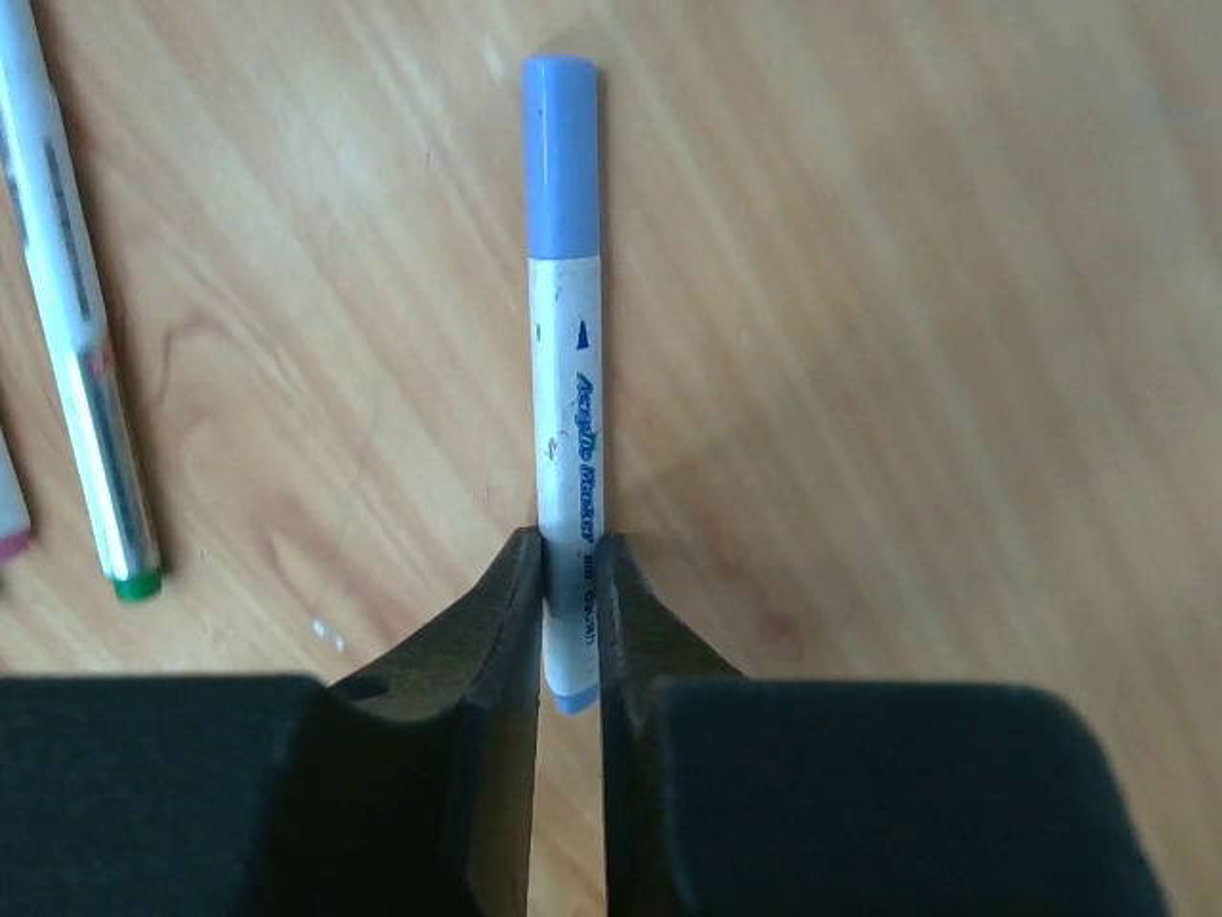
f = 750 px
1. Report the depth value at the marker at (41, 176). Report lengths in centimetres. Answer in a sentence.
The marker at (41, 176) lies at roughly 12.8 centimetres from the camera.
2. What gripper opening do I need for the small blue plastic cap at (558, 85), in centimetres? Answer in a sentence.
The true width of the small blue plastic cap at (558, 85) is 1.2 centimetres.
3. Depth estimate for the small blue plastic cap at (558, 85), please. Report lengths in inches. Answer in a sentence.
The small blue plastic cap at (558, 85) lies at roughly 4.5 inches from the camera.
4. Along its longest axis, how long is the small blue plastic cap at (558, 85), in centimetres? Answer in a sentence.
Taking its longest dimension, the small blue plastic cap at (558, 85) measures about 3.0 centimetres.
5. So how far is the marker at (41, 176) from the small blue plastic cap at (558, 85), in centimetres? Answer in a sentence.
Taking depth into account, the marker at (41, 176) and the small blue plastic cap at (558, 85) are 9.2 centimetres apart.
